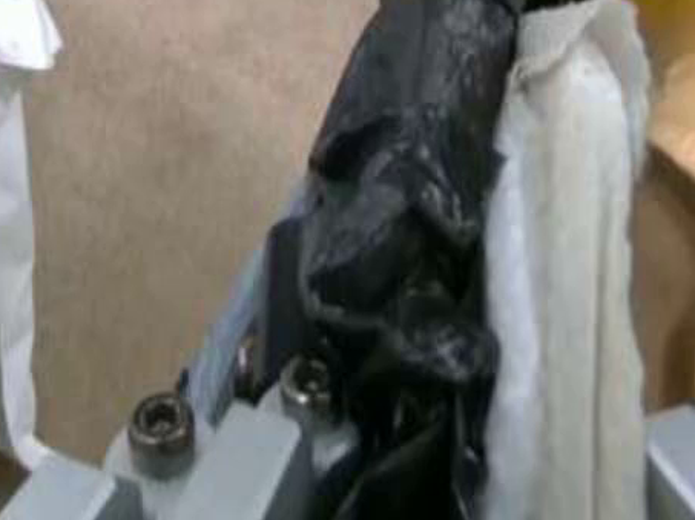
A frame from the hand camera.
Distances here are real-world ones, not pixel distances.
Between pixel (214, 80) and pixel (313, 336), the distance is 92.9 cm.
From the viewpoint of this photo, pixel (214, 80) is 99.1 cm away.
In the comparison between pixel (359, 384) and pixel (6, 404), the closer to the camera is pixel (359, 384).
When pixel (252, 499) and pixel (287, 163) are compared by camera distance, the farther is pixel (287, 163).
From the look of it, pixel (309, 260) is 9.9 cm from the camera.
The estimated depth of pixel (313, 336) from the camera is 9.9 cm.
